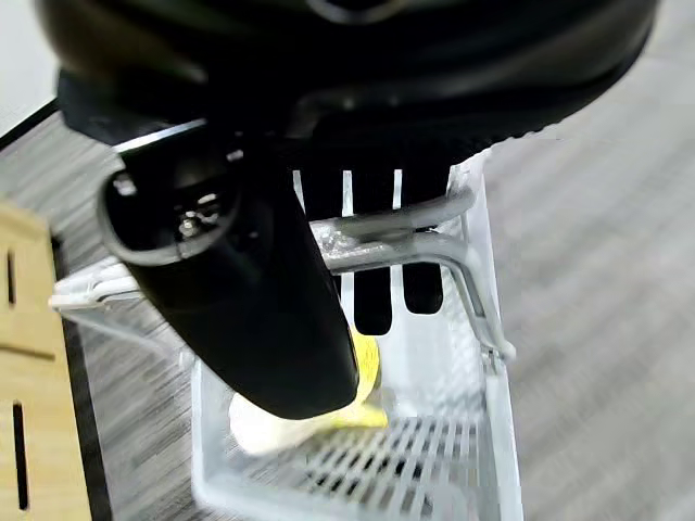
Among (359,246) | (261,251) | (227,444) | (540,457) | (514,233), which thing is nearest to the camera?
(261,251)

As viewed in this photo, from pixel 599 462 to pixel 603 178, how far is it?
55.4 cm

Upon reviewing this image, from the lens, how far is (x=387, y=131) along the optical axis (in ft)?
0.182

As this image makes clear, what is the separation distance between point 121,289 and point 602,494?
2.113 feet

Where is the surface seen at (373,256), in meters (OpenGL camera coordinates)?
(0.007, 0.004, -0.090)

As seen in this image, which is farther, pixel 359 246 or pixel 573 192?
pixel 573 192

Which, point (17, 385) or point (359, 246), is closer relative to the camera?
point (359, 246)

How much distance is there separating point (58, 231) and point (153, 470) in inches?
39.13

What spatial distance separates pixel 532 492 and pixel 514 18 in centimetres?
62.6

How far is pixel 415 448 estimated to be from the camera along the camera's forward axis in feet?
1.067

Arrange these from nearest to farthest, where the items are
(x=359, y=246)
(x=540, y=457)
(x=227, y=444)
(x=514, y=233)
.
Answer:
(x=359, y=246) < (x=227, y=444) < (x=540, y=457) < (x=514, y=233)

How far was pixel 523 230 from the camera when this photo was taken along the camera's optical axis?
0.688 metres

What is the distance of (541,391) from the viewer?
54.2cm

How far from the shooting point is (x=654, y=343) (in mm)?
530

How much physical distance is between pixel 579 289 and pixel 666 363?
16.4 centimetres

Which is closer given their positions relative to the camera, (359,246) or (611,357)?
(359,246)

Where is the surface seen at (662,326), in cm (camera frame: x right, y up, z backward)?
(52.4, -9.3, -53.8)

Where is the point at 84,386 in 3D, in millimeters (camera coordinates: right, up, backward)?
(-644, -287, -802)

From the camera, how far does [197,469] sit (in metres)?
0.281

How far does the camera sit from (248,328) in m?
0.060

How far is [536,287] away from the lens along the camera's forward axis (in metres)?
0.625

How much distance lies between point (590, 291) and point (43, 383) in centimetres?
112.0

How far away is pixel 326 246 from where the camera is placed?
3.56 inches
